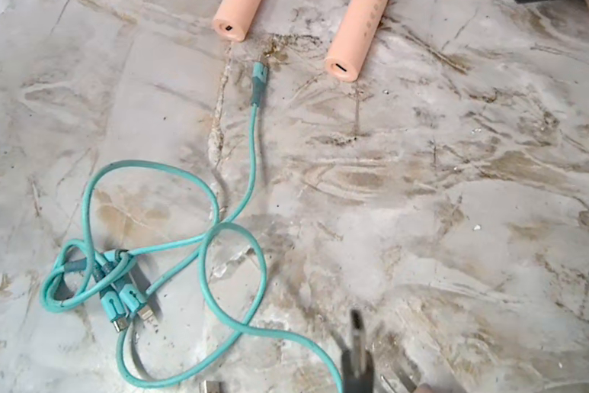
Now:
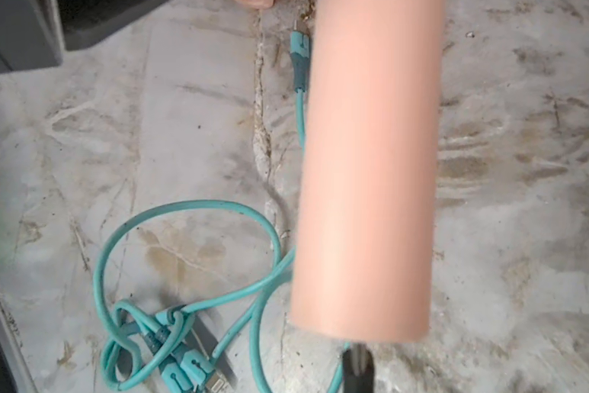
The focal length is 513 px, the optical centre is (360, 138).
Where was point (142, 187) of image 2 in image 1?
[103, 156]
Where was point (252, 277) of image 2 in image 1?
[191, 235]
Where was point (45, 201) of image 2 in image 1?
[5, 155]
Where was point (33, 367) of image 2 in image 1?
out of view
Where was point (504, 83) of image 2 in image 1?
[403, 128]
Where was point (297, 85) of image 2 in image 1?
[253, 101]
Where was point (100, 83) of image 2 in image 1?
[80, 69]
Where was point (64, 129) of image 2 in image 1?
[37, 99]
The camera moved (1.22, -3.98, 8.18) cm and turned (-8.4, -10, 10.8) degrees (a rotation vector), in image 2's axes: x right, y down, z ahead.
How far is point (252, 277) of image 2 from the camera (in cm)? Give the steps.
Same point in image 1: (191, 235)
Lens distortion: small, but non-square pixels can throw off triangulation
Estimated depth ≈ 24.8 cm
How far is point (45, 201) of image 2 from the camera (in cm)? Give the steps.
Same point in image 1: (5, 155)
Lens distortion: small
With the camera's turn undone = (5, 155) rotated by (8.4, 10, -10.8) degrees = (126, 134)
Disparity in x = 126 - 45 = 81 px
Pixels from centre = 126 - 360 = -234 px
Depth = (focal length * move right - pixels from centre * move ahead) / disparity = (513 * 1.22 - (-234) * 8.18) / 81 = (625.86 - (-1914.12)) / 81 = 2539.98 / 81 = 31.4 cm
